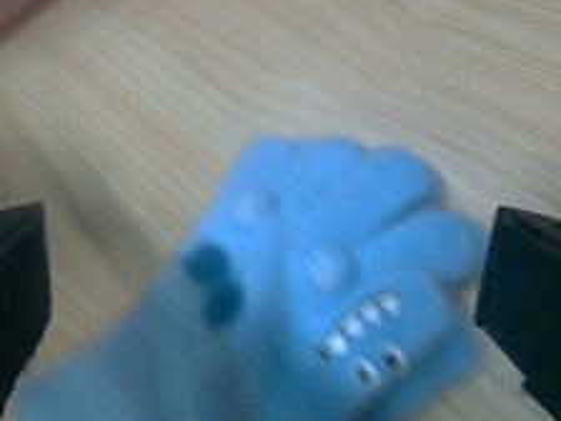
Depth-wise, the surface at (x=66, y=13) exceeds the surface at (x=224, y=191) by 8.6 cm.
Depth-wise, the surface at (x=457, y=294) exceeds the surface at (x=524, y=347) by 6.7 cm.
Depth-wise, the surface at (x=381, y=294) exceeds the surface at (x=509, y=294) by 5.9 cm.
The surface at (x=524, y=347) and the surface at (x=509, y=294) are 0.8 cm apart.
